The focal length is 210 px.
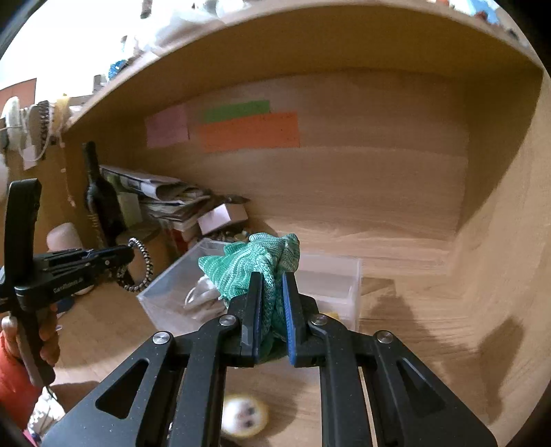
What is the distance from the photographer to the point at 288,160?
1.185 feet

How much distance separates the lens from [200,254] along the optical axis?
335mm

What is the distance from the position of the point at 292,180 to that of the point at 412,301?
29.4cm

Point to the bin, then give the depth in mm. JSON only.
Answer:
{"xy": [344, 275], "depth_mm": 280}

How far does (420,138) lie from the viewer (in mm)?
258

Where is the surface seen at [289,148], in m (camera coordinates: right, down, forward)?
(0.034, -0.137, 0.351)

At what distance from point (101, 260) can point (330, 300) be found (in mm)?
302

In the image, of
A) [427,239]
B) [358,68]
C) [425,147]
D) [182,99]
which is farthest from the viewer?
[182,99]

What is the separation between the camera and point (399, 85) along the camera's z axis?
232mm

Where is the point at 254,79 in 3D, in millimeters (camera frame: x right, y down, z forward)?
(-26, -255, 301)

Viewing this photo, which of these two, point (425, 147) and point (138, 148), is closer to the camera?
point (425, 147)

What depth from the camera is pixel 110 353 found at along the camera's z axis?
0.205 m

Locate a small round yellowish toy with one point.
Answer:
[245,416]

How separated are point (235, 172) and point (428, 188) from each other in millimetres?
364

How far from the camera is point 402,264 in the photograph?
0.347 metres

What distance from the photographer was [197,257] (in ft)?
1.071

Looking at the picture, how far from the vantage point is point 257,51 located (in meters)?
0.173

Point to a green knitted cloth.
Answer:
(248, 265)

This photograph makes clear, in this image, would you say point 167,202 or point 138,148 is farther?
point 138,148

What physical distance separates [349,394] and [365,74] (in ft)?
1.229
